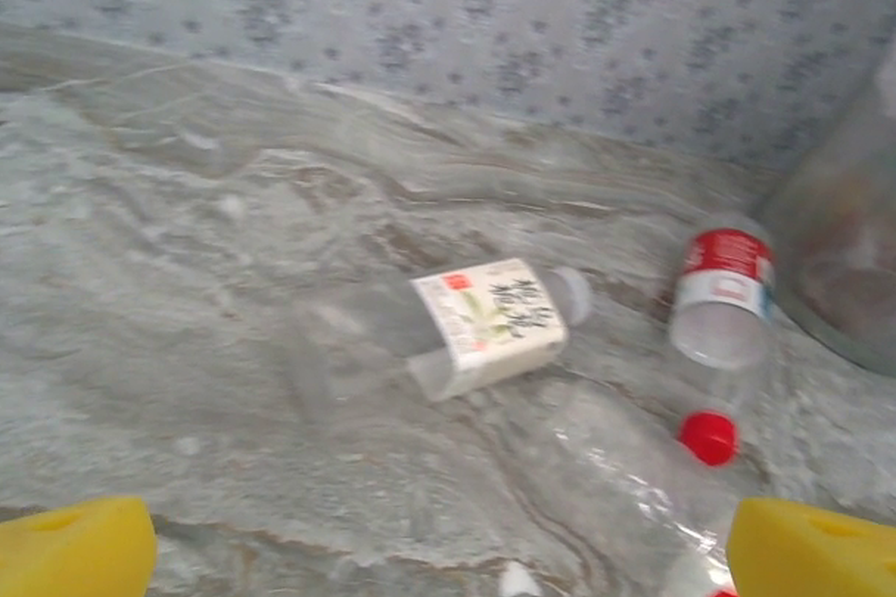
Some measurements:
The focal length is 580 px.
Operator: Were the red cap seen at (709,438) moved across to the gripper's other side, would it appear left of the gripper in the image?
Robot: yes
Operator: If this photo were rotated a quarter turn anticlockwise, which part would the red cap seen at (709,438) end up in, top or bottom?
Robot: top
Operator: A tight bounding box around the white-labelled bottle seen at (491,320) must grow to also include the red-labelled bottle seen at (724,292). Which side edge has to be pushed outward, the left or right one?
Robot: right
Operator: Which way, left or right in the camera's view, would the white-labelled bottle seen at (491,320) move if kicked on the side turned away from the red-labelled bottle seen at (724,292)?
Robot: right
